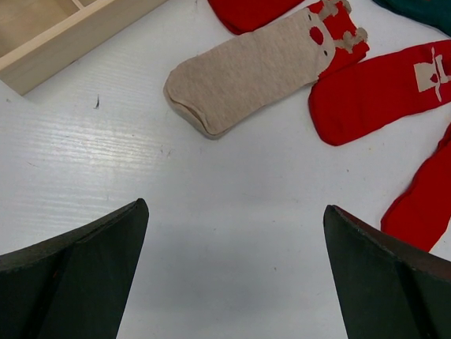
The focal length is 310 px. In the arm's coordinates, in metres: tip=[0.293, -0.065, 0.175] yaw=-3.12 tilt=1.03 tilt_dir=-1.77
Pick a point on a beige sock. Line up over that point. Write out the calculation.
Beige sock: pixel (248, 73)
Going straight down, the gripper lands at: (184, 208)
Offset right in the image ≈ 0.058 m
Offset up in the image ≈ 0.139 m
Image right, in the arm's axes = (cos(yaw), sin(yaw)) = (cos(-3.12), sin(-3.12)) = (-1.000, -0.022)
Image up, in the arm's axes = (-sin(yaw), cos(yaw)) = (0.022, -1.000)
Move = offset right × image right + offset up × image up = 0.058 × (-1.000, -0.022) + 0.139 × (0.022, -1.000) = (-0.055, -0.140) m
Target = tip + move = (0.293, -0.065) + (-0.055, -0.140) = (0.238, -0.205) m
Distance to move = √((-0.055)² + (-0.140)²) = 0.150 m
Lined up before the move (within 0.02 m)? 0.150 ≥ 0.02, so no
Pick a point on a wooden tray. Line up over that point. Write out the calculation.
Wooden tray: pixel (91, 31)
Going straight down, the gripper lands at: (184, 208)
Offset right in the image ≈ -0.090 m
Offset up in the image ≈ 0.148 m
Image right, in the arm's axes = (cos(yaw), sin(yaw)) = (cos(-3.12), sin(-3.12)) = (-1.000, -0.022)
Image up, in the arm's axes = (-sin(yaw), cos(yaw)) = (0.022, -1.000)
Move = offset right × image right + offset up × image up = -0.090 × (-1.000, -0.022) + 0.148 × (0.022, -1.000) = (0.093, -0.146) m
Target = tip + move = (0.293, -0.065) + (0.093, -0.146) = (0.386, -0.211) m
Distance to move = √(0.093² + (-0.146)²) = 0.173 m
Lined up before the move (within 0.02 m)? 0.173 ≥ 0.02, so no
